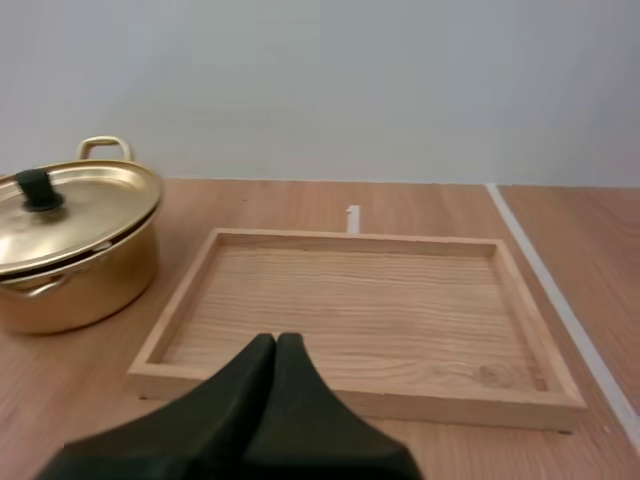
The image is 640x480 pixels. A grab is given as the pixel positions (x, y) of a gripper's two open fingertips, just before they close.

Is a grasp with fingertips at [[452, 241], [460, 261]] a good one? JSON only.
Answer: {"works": false, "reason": "off_balance"}

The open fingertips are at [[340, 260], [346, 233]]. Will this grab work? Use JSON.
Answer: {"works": true}

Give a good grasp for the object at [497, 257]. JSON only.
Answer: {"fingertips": [[350, 265], [358, 229]]}

